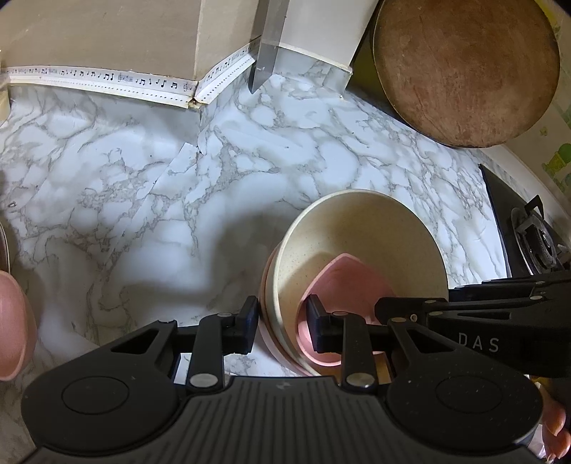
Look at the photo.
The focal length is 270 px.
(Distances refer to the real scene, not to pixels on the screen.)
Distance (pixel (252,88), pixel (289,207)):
21 centimetres.
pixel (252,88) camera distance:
35 centimetres.
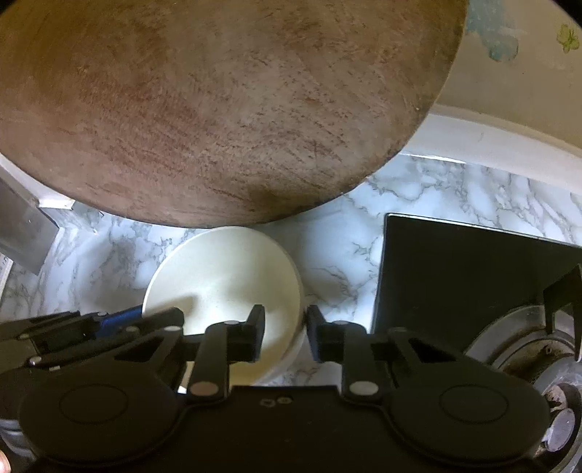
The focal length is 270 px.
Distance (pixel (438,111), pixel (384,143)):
13 centimetres.
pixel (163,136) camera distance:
14 centimetres.
